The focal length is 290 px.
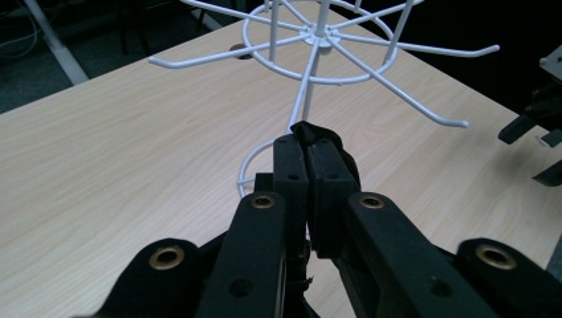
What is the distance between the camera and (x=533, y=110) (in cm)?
35.4

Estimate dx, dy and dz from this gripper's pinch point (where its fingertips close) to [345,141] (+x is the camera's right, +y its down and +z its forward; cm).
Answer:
(8.1, -3.3, 29.4)

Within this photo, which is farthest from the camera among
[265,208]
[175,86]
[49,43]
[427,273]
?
[49,43]

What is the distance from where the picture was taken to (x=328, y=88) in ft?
1.552

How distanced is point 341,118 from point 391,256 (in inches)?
15.39

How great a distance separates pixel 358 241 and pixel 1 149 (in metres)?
0.468

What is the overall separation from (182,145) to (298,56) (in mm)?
272

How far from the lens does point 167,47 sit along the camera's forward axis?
5.356 feet

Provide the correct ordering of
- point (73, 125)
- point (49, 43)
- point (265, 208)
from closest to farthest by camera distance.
point (265, 208) < point (73, 125) < point (49, 43)

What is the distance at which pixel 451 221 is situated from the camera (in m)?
0.344

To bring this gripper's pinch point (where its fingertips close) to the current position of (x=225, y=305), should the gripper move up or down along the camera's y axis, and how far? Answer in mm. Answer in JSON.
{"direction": "down", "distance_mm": 17}

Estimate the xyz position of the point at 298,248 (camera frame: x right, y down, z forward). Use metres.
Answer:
(0.005, 0.027, 0.089)

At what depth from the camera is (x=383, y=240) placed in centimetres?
6.2

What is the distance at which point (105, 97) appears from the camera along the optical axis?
42.4 centimetres

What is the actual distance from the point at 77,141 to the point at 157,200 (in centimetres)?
14.9

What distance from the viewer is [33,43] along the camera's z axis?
1.562 meters

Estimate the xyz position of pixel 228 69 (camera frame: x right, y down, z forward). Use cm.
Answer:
(-8.8, -15.1, 48.4)

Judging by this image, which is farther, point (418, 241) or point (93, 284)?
point (93, 284)

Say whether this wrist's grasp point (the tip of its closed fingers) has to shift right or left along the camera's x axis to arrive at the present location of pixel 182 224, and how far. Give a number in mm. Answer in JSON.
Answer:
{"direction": "left", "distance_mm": 119}

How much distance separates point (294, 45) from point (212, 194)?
13.34 inches

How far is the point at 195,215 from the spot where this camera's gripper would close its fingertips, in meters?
0.243

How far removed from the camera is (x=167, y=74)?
0.466 m

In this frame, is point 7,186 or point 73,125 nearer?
point 7,186

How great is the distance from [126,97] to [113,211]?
0.190 metres

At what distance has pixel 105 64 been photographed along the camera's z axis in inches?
60.58

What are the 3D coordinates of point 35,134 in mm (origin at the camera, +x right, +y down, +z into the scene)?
(-323, -33, 375)

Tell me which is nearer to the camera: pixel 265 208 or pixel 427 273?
pixel 427 273
